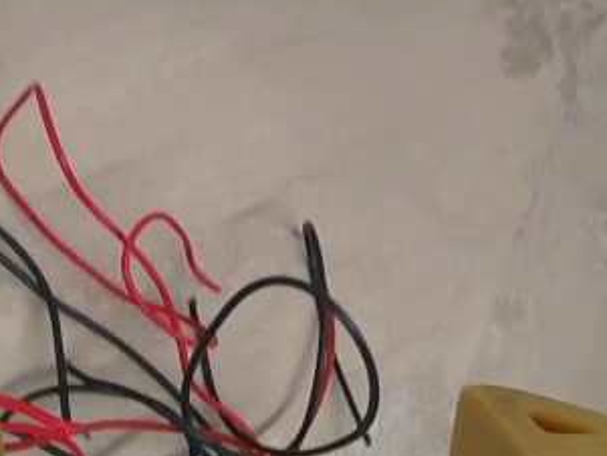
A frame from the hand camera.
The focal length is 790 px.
Q1. What depth would a depth sensor at the camera report for the spot at (579, 325)? Measure in m.
A1. 0.478

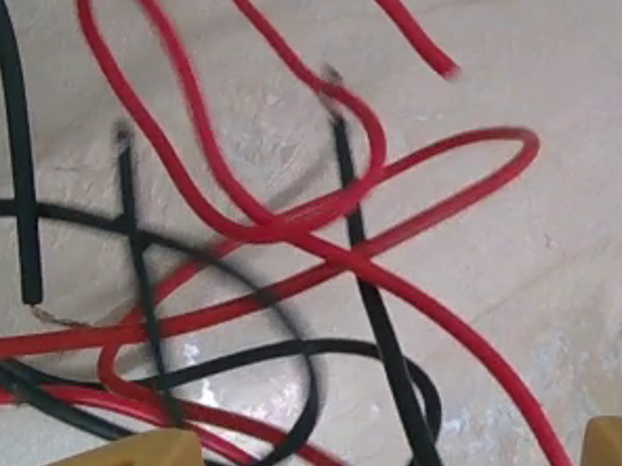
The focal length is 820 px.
Q2. What depth would a depth sensor at the camera report for the spot at (330, 276)? Measure in m.
A2. 0.215

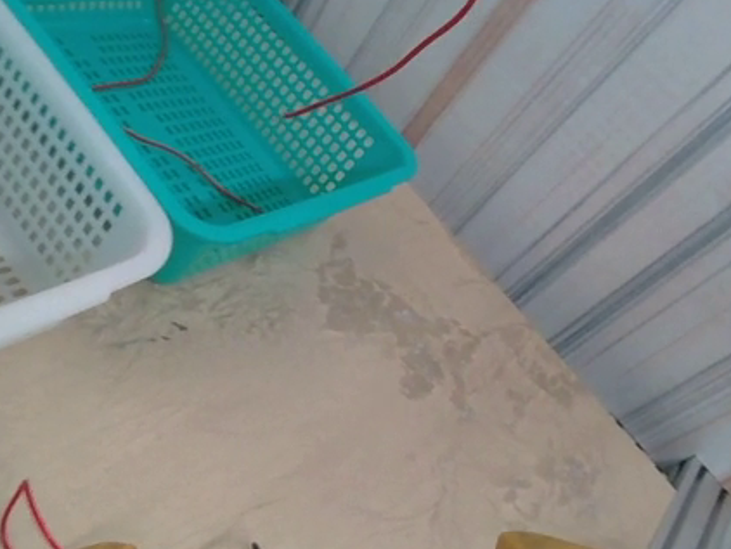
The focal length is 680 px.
Q3. What depth would a depth sensor at the camera report for the spot at (551, 432)? Measure in m.
A3. 0.635

